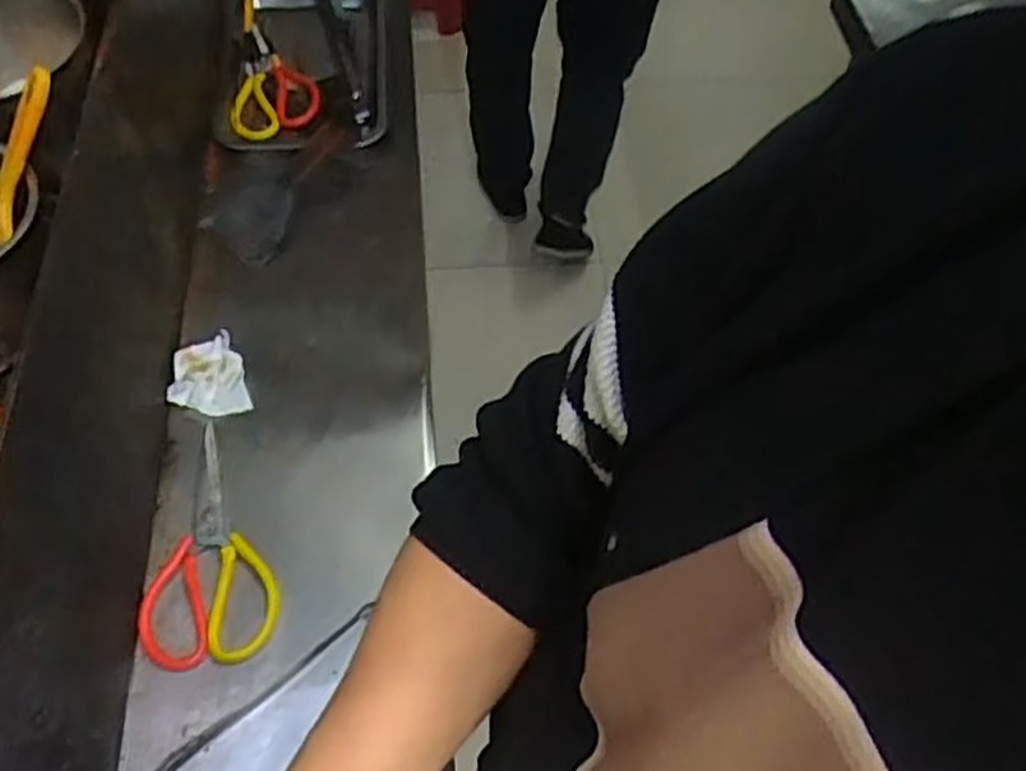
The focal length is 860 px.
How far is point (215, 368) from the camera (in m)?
0.82
